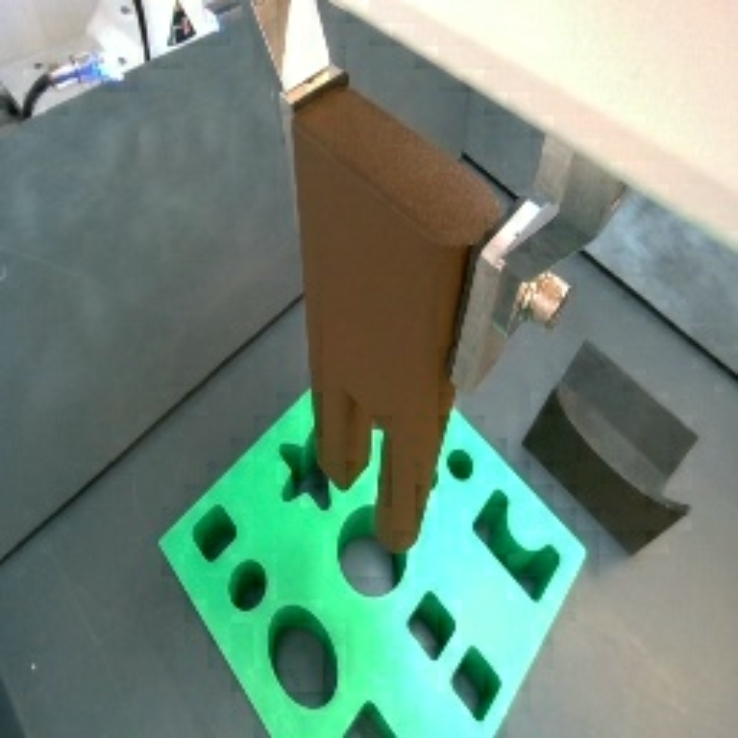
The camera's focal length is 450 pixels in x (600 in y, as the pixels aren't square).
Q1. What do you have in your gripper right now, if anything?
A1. A brown two-pronged piece

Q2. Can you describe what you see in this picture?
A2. A metal gripper holds a brown two-pronged piece above a green board with holes of various shapes, with a dark curved block lying nearby on a grey surface.

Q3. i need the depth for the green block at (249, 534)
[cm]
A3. 34.0cm

